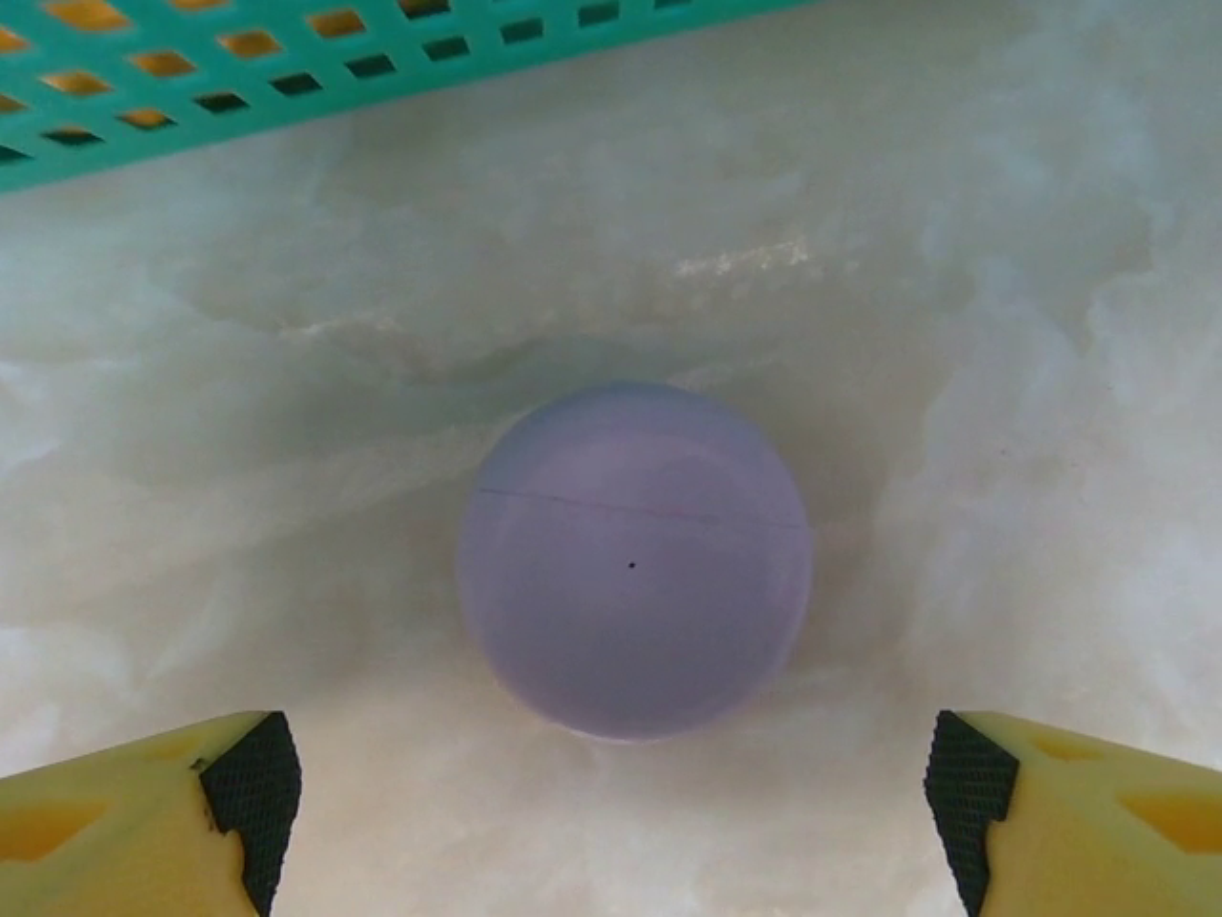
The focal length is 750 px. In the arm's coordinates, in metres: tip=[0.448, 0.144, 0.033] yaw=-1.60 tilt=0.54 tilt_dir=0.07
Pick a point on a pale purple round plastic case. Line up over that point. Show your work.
Pale purple round plastic case: pixel (638, 543)
Spot straight below the gripper: (620, 725)
Gap right in the picture ≈ 0.002 m
Gap up in the picture ≈ 0.025 m
Picture right, in the arm's axes = (cos(yaw), sin(yaw)) = (cos(-1.60), sin(-1.60)) = (-0.029, -1.000)
Picture up, in the arm's axes = (-sin(yaw), cos(yaw)) = (1.000, -0.029)
Move = gap right × picture right + gap up × picture up = 0.002 × (-0.029, -1.000) + 0.025 × (1.000, -0.029) = (0.025, -0.003) m
Goal = tip + move = (0.448, 0.144) + (0.025, -0.003) = (0.473, 0.141) m
Length of the move = √(0.025² + (-0.003)²) = 0.025 m
Lined up before the move (within 0.02 m)? 0.025 ≥ 0.02, so no
